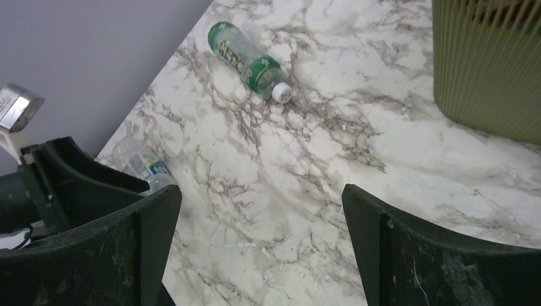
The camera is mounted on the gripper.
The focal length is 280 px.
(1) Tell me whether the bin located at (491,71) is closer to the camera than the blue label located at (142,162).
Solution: Yes.
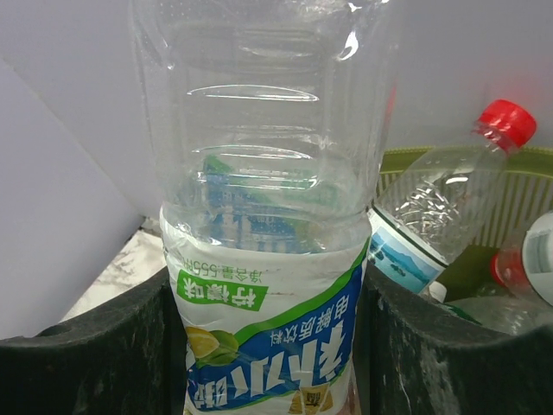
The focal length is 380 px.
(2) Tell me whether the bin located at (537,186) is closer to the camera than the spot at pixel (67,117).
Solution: Yes.
